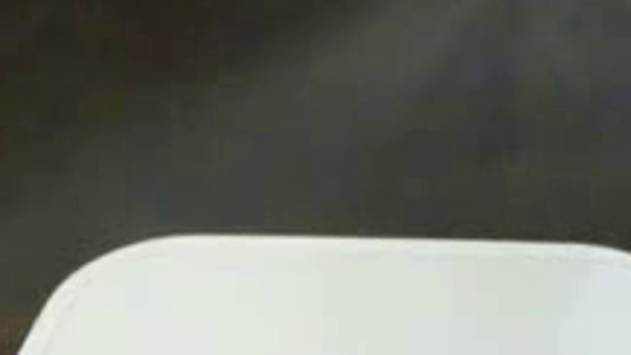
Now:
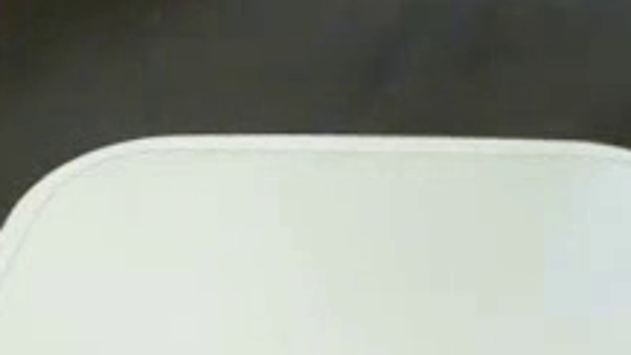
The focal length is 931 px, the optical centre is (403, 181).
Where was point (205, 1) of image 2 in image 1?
[225, 95]
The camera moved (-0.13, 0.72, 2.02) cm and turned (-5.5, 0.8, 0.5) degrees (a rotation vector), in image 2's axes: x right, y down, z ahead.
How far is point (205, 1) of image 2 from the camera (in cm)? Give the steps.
In image 1: (225, 95)
Lens distortion: too large to triangulate
Depth by eye ≈ 46.2 cm
